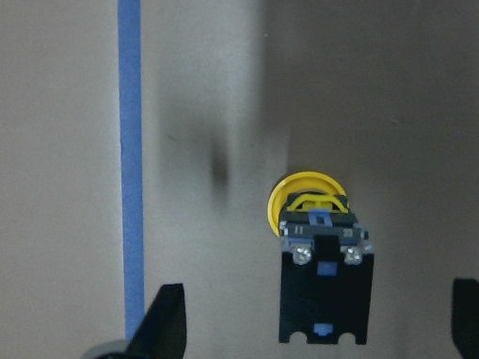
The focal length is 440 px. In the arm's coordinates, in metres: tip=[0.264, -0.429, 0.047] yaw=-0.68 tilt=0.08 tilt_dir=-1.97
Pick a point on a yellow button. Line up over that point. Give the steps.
Yellow button: pixel (308, 201)
Where the gripper would land: (315, 291)
Error right in the picture ≈ -0.001 m
Error up in the picture ≈ 0.025 m
Picture right, in the arm's axes = (cos(yaw), sin(yaw)) = (cos(-0.68), sin(-0.68)) = (0.778, -0.629)
Picture up, in the arm's axes = (-sin(yaw), cos(yaw)) = (0.629, 0.778)
Move = error right * picture right + error up * picture up = -0.001 * (0.778, -0.629) + 0.025 * (0.629, 0.778) = (0.015, 0.020) m
Goal = tip + move = (0.264, -0.429) + (0.015, 0.020) = (0.279, -0.409) m
Distance to move = sqrt(0.015^2 + 0.020^2) = 0.025 m
Lined up before moving (within 0.02 m)? 0.025 >= 0.02, so no
